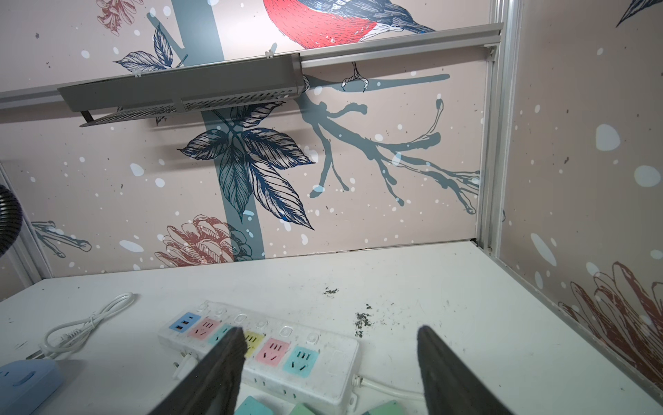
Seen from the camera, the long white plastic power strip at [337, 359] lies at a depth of 27.7 cm.
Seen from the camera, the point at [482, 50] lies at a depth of 48.3 cm.
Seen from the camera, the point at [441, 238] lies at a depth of 60.3 cm.
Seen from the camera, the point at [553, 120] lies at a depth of 37.4 cm.
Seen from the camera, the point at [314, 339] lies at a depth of 30.7 cm.
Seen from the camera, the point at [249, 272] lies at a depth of 54.1 cm.
